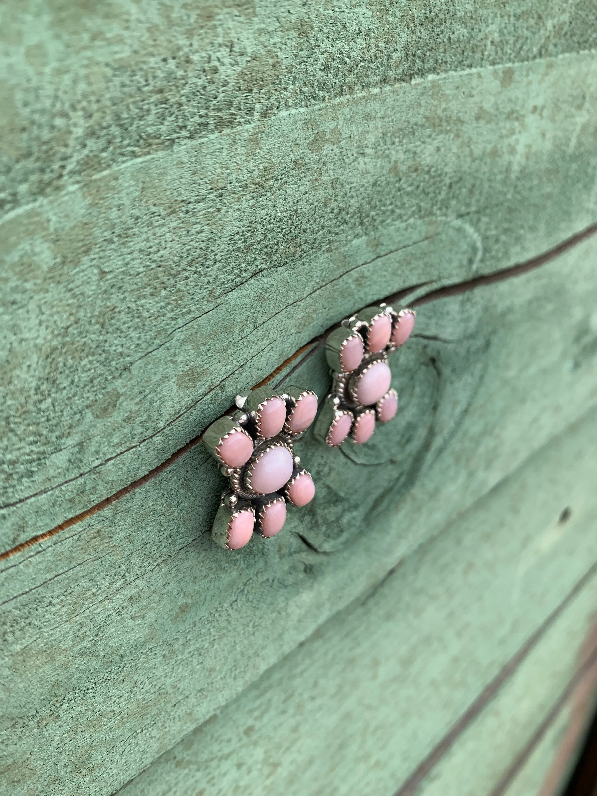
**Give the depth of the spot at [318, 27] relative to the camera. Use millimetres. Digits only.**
126

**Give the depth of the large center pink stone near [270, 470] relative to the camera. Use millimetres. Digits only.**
141

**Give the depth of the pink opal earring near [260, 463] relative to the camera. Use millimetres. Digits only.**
140

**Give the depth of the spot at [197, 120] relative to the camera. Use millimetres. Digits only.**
119

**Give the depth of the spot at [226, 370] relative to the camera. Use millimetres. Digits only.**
137

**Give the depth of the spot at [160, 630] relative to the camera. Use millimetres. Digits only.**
148

